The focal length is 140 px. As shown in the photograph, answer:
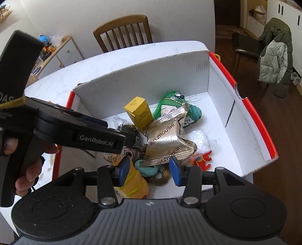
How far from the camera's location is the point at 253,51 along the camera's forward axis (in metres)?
0.820

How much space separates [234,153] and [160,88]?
7.47 inches

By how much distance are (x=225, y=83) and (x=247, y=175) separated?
15.0cm

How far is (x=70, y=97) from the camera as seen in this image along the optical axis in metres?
0.236

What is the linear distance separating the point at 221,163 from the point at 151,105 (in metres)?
0.192

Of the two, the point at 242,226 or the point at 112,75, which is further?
the point at 112,75

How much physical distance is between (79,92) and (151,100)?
0.156m

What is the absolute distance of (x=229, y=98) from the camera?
0.197 m

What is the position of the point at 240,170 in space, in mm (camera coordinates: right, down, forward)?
(154, 77, 196)

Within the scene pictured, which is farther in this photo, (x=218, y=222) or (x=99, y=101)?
(x=99, y=101)

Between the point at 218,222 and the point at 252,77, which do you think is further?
the point at 252,77

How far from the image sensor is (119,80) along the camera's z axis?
252mm

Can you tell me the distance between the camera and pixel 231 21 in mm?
1852

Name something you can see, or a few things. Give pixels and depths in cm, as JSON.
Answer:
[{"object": "green plush", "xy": [175, 103], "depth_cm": 25.0}, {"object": "white cardboard box", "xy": [243, 150], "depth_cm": 18.1}, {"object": "yellow carton", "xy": [139, 113], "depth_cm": 22.2}]

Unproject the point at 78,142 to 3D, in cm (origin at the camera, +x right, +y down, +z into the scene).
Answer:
(-5.8, 1.4, 10.4)

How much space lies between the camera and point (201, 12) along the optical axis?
806 millimetres

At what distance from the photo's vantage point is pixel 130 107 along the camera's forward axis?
22.6 cm

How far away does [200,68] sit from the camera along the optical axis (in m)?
0.245
